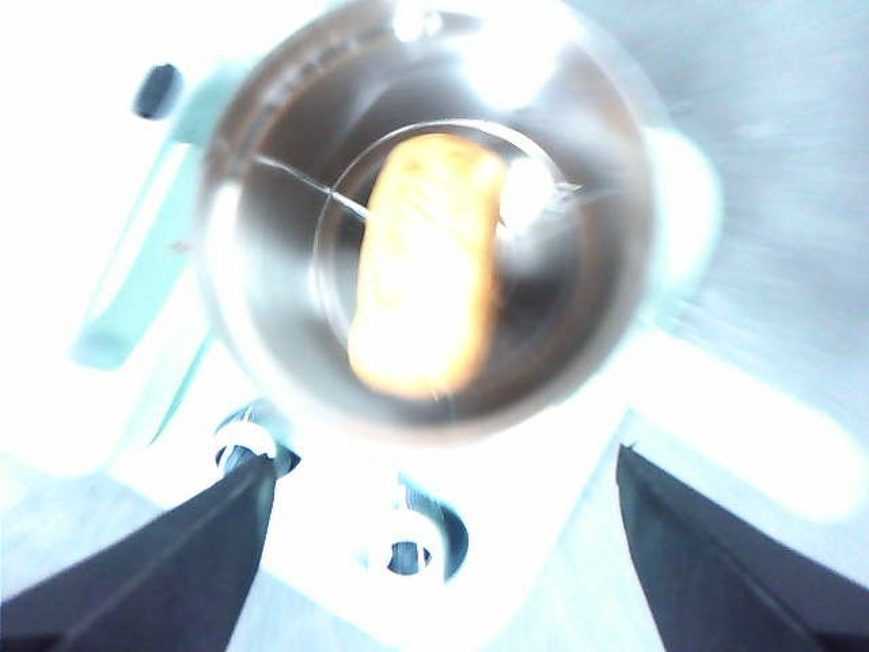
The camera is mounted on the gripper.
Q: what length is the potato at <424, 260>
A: Probably 9.1cm.
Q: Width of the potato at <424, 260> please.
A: Around 4.8cm across.
